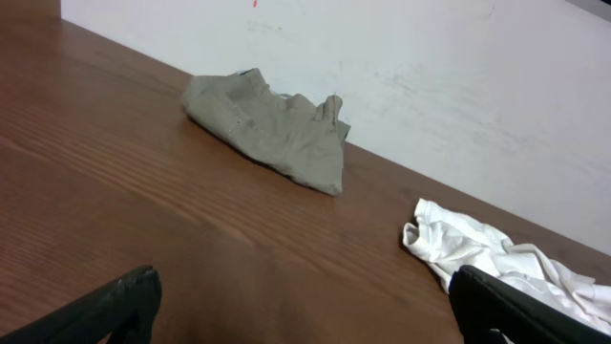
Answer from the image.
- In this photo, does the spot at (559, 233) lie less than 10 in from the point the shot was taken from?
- No.
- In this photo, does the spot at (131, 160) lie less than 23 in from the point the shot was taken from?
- Yes.
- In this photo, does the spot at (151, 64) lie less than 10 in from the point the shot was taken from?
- No.
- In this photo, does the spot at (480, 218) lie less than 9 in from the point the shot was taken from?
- No.
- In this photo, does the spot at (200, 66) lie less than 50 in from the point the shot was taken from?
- Yes.
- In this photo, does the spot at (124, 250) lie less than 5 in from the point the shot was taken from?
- No.
